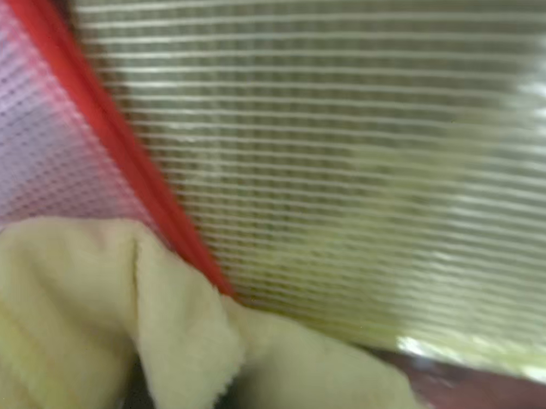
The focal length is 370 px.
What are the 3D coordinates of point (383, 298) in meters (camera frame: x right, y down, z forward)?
(0.024, 0.020, 0.099)

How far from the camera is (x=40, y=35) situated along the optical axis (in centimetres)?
5.5

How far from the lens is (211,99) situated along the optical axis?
6.8 centimetres

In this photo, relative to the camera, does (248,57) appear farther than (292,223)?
No

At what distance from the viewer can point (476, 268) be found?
0.091 meters

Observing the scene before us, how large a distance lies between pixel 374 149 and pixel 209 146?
3.1cm

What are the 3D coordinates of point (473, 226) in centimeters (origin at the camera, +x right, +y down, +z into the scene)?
(3.7, 0.3, 8.4)

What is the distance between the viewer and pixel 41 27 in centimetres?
5.5

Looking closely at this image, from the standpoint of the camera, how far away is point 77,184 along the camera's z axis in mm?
76

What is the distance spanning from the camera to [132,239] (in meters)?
0.078

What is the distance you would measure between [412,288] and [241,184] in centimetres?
4.5

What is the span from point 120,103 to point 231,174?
2.7 cm

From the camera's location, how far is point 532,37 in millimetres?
64

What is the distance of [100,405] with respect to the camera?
0.255 feet

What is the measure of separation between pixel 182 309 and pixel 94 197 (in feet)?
0.101

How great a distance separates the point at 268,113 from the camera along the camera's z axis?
0.071 meters

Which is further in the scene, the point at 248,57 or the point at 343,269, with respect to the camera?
the point at 343,269

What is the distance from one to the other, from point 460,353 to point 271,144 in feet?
0.228

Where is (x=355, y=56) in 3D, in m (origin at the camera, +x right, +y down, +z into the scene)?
(0.013, -0.023, 0.065)
